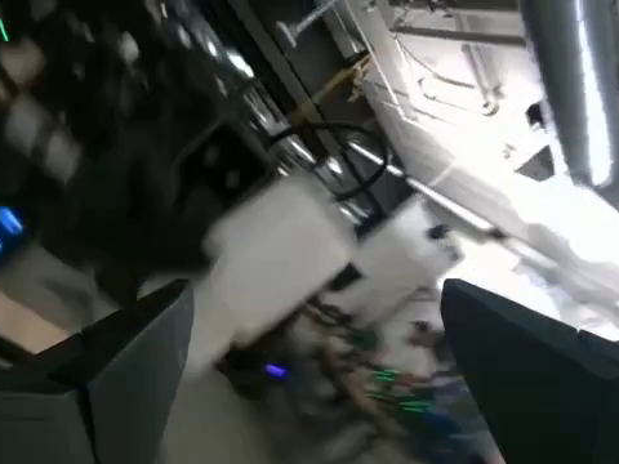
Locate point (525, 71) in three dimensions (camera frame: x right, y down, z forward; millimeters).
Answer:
(1453, -1082, 2859)

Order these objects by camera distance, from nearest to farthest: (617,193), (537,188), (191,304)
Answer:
1. (191,304)
2. (617,193)
3. (537,188)

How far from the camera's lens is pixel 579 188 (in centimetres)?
247.0

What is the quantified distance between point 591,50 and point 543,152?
1007 mm

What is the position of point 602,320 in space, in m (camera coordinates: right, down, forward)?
(2.203, 0.664, 3.225)

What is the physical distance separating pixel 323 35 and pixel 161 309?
5324mm

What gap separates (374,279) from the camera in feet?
14.648

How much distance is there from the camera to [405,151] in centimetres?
496.3

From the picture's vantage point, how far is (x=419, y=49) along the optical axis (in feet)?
12.317

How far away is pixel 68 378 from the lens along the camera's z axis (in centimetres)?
5.8

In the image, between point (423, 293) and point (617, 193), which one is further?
point (423, 293)

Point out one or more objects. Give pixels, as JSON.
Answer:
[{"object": "held bottle", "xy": [280, 245]}]

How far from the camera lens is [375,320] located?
4.144 m

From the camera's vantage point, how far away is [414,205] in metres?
4.827

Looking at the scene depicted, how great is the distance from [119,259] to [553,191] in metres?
3.018

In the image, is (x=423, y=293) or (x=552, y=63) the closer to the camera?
(x=552, y=63)

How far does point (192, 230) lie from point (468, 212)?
444.1 centimetres

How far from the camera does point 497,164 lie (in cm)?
361.3
